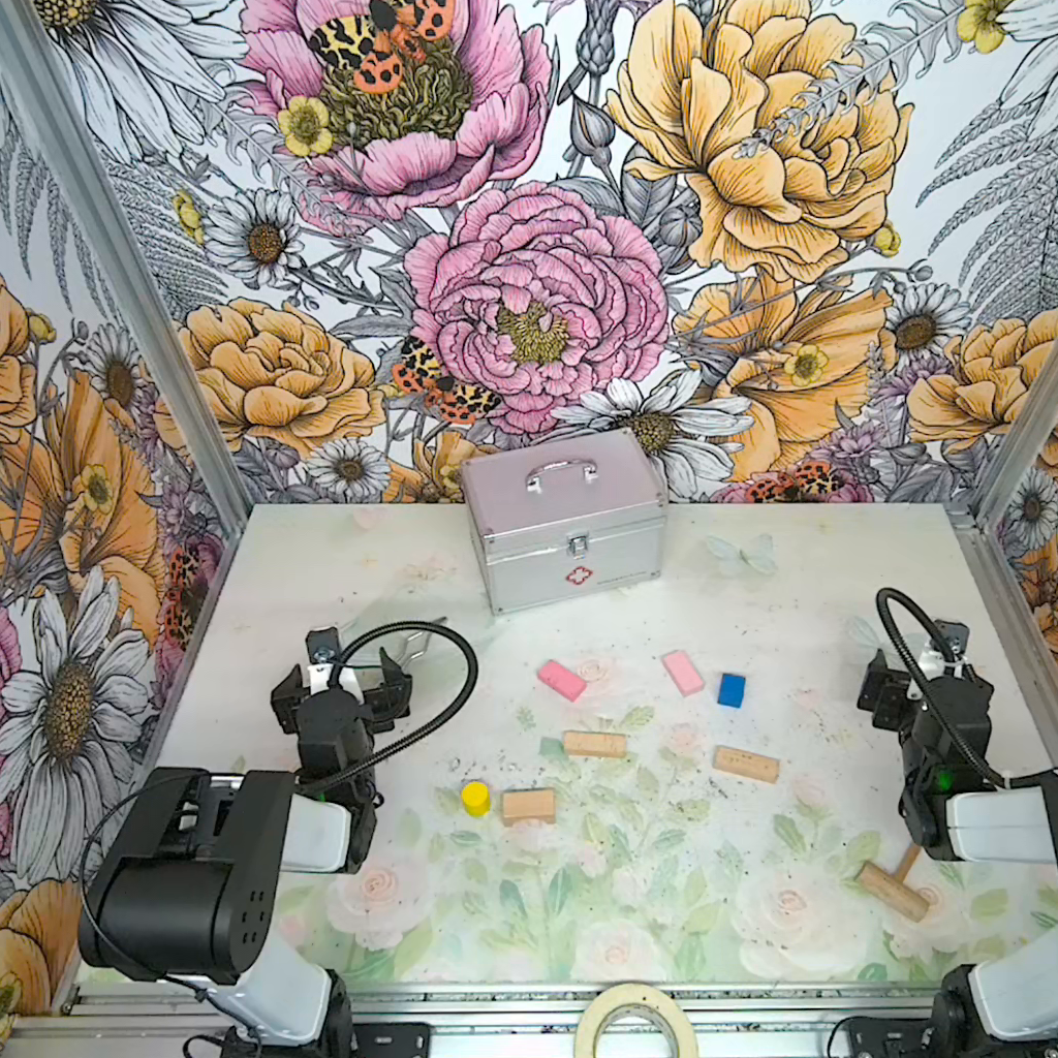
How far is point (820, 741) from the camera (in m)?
0.989
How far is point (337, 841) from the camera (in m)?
0.674
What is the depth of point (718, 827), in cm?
91.2
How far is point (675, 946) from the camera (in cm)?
82.8
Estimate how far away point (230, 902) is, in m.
0.460
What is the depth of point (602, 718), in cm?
100.0
